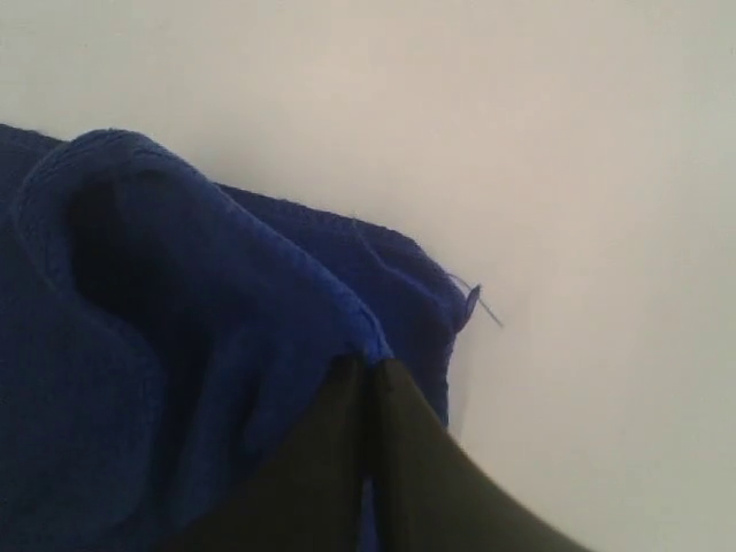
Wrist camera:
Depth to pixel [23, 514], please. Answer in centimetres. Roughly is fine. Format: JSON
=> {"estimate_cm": 18}
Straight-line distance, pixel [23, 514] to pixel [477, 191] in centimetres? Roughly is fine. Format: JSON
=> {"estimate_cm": 18}
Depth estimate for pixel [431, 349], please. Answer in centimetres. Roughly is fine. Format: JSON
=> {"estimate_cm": 19}
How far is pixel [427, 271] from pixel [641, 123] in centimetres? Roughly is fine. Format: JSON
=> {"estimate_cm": 10}
